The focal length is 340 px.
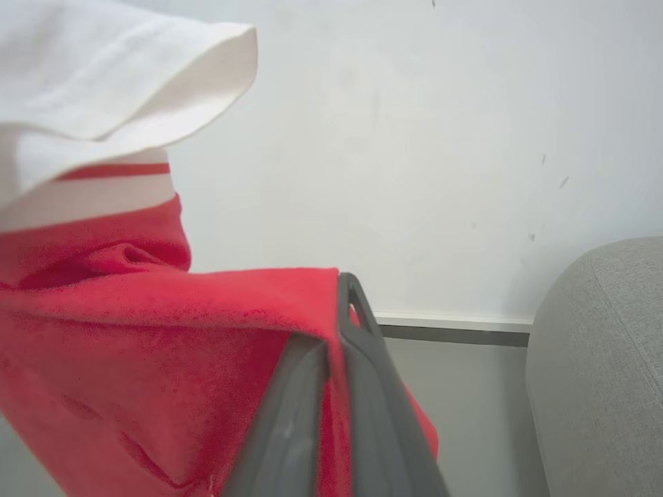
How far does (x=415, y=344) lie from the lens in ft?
2.268

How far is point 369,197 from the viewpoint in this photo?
0.580 meters

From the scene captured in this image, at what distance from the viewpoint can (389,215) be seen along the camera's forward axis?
0.582m

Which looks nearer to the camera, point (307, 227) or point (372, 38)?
point (372, 38)

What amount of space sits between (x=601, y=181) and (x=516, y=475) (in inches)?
16.98

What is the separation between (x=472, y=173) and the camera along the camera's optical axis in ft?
1.627

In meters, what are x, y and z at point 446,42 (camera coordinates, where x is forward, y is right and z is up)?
(0.430, 0.145, 0.259)

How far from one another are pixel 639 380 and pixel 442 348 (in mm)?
418

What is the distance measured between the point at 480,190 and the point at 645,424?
354 mm

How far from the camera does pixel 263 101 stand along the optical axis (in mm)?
560

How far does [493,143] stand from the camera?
466 millimetres

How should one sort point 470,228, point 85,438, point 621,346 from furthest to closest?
point 470,228
point 621,346
point 85,438

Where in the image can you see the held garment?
[135, 359]

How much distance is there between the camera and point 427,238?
1.893ft

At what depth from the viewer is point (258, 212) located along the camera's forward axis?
0.684 meters

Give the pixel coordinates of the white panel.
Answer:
[45, 104]

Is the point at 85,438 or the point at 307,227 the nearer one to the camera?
the point at 85,438

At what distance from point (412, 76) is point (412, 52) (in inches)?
1.14

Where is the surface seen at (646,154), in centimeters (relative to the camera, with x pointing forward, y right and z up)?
(40.2, 39.8, 12.0)
